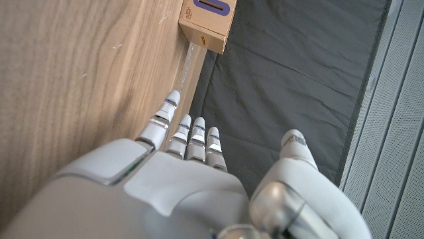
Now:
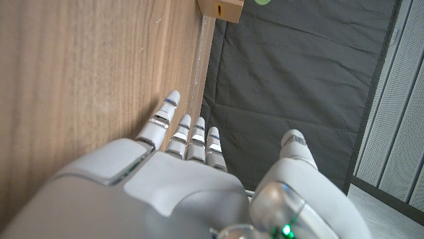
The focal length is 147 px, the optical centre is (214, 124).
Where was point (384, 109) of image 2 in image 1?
[362, 151]
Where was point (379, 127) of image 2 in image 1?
[358, 168]
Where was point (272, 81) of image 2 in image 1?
[258, 111]
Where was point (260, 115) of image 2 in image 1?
[244, 142]
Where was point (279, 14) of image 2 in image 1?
[268, 50]
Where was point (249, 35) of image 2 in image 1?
[239, 64]
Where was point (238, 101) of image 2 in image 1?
[223, 126]
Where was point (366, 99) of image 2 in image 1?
[345, 139]
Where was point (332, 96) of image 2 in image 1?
[314, 132]
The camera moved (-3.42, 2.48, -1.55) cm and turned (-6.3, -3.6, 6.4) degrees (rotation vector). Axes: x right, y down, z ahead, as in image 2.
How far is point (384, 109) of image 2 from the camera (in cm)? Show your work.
Match in image 1: (362, 151)
Lens distortion: small
With the camera's turn undone = (362, 151) rotated by (6.3, 3.6, -6.4) degrees = (382, 118)
Shift in y = 118 - 109 = 9 px, too small to triangulate
Depth ≈ 133.0 cm
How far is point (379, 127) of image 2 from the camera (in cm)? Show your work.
Match in image 1: (358, 168)
Lens distortion: small
With the camera's turn undone = (358, 168) rotated by (6.3, 3.6, -6.4) degrees = (377, 136)
Shift in y = 136 - 127 = 9 px, too small to triangulate
Depth ≈ 133.6 cm
